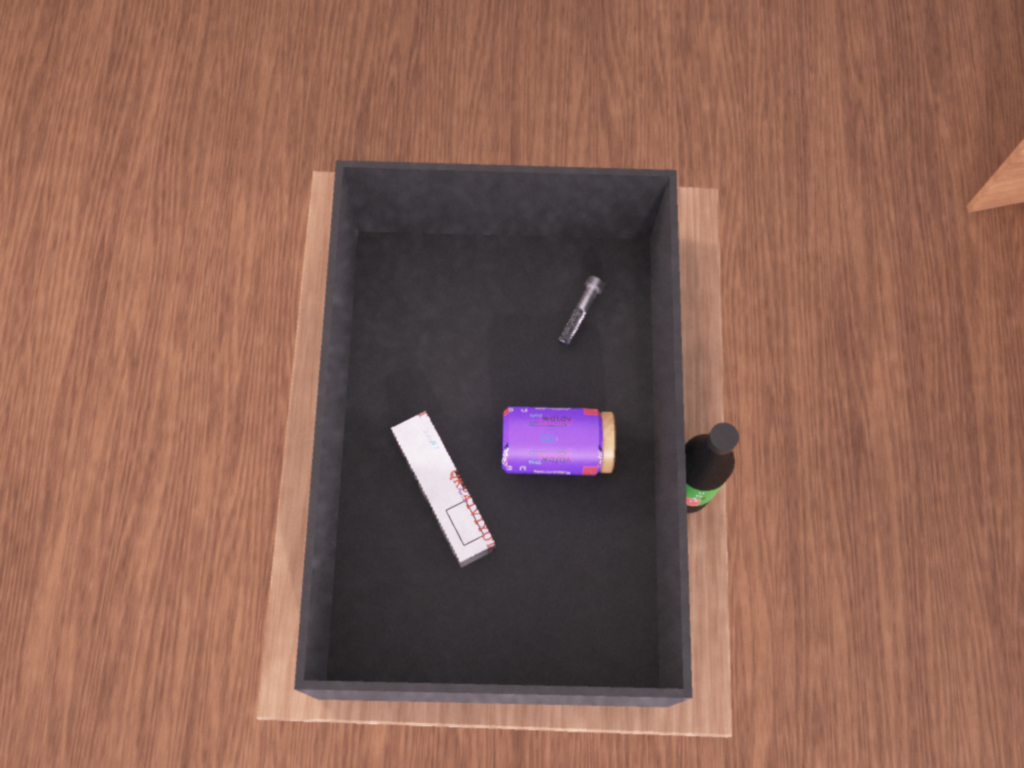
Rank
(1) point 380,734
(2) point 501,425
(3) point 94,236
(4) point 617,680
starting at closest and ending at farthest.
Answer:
(4) point 617,680, (2) point 501,425, (1) point 380,734, (3) point 94,236

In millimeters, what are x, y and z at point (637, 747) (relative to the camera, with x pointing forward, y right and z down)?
(1941, 213, 618)

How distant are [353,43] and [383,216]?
1.07 metres

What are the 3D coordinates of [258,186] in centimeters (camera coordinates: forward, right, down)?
(226.8, -50.3, -39.2)

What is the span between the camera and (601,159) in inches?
90.75

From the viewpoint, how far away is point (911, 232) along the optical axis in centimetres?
226.7

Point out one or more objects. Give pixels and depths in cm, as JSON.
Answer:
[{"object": "bolt", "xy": [581, 309], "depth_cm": 144.3}, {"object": "box", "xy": [443, 489], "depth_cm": 134.5}]

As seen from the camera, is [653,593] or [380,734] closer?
[653,593]

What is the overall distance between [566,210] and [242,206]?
3.381ft

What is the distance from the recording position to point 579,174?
1.34m

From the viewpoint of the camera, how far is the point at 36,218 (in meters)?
2.23

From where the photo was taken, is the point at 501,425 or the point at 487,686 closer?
the point at 487,686

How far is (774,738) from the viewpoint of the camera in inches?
76.79

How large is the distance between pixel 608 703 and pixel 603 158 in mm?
1323

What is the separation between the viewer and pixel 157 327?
2.17 m

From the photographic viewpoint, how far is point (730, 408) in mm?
2140

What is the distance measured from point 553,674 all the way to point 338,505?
1.060 ft

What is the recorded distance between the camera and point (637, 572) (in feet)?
4.45
